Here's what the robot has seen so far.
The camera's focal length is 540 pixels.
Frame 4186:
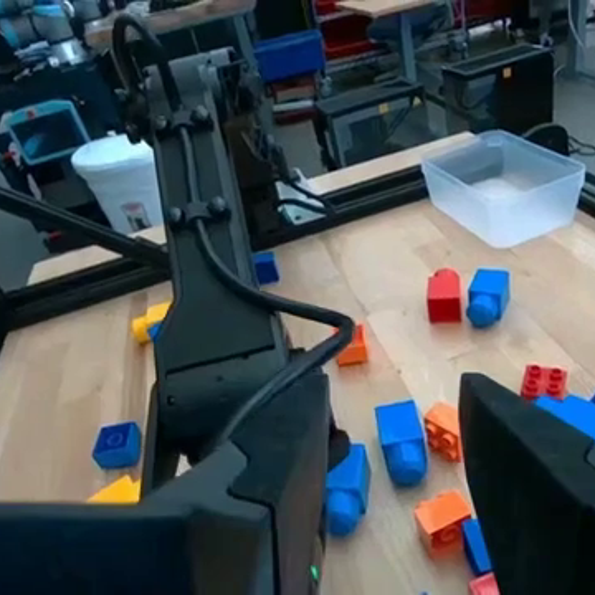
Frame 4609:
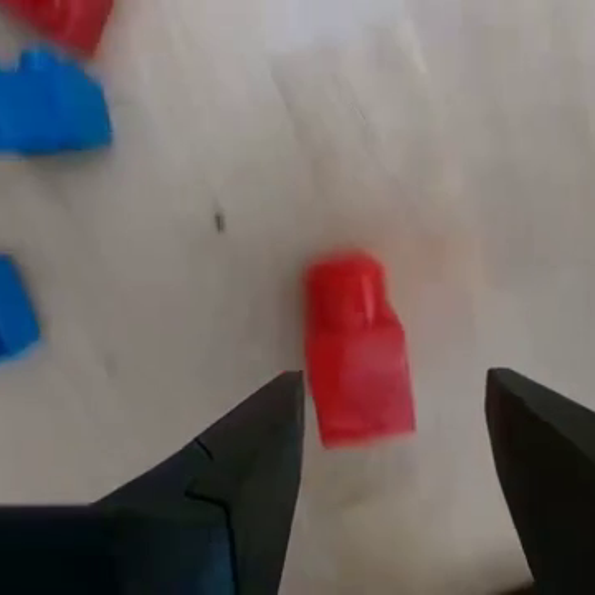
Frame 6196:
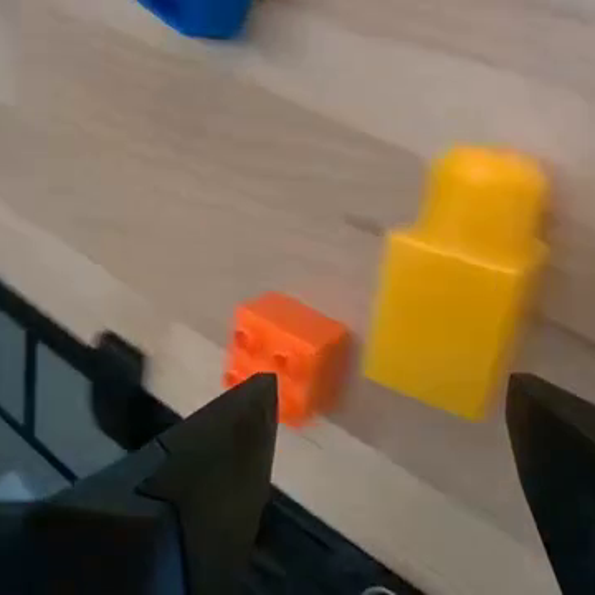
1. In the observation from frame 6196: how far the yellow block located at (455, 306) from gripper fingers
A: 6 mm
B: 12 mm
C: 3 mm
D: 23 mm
D
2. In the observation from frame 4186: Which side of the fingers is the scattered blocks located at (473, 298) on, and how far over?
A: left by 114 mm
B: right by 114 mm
B
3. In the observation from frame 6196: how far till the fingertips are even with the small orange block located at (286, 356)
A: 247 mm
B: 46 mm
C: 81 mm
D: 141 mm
B
